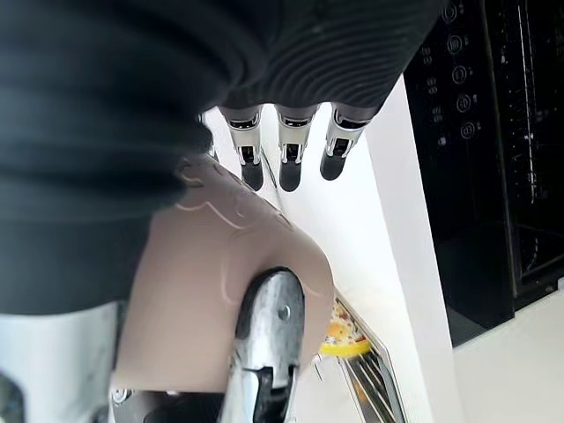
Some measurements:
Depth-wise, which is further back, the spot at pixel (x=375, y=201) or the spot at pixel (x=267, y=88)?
the spot at pixel (x=375, y=201)
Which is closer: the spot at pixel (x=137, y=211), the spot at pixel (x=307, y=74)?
the spot at pixel (x=137, y=211)
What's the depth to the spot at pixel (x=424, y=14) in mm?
61 mm
